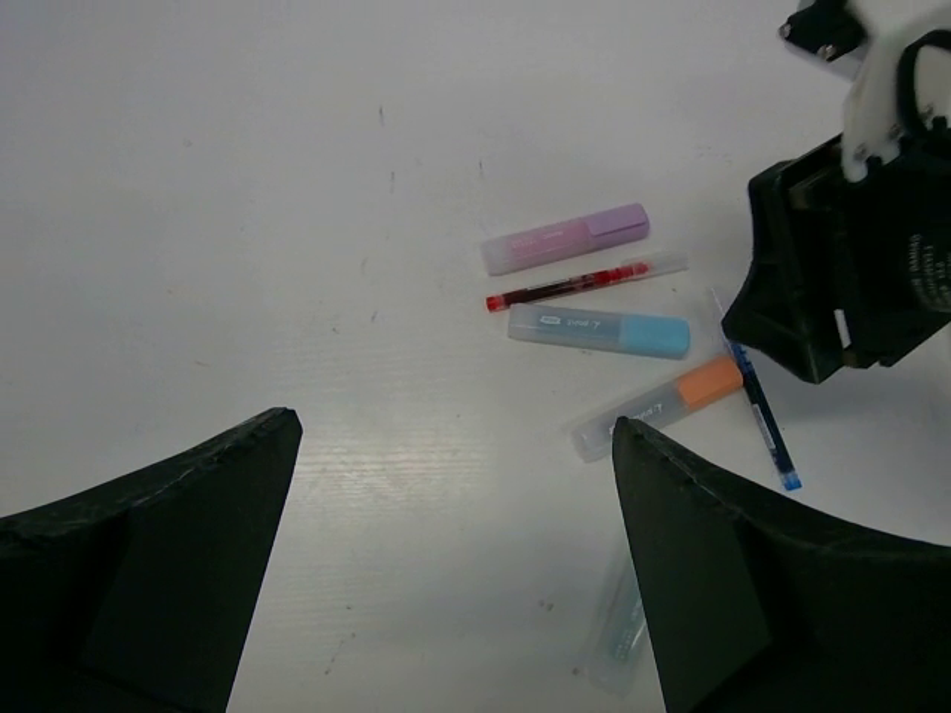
### For alignment with the blue highlighter near (642, 334), would you move the gripper left or right?
right

### How far would the fingers have to move in a straight line to touch the orange highlighter near (664, 404)? Measure in inches. Just the number.
9.9

### Moving forward 4 inches along where it's aimed, does the hand stay short of the blue highlighter near (642, 334)? (Y/N)
Y.

### how far left or right do the fingers have to go to be in line with the pink-purple highlighter near (510, 253)
Measure in inches. Just the number. Use signs: + is right.
1.1

### How much distance separates the camera from the pink-purple highlighter near (510, 253)? Measure in inches. Just the number.
15.5

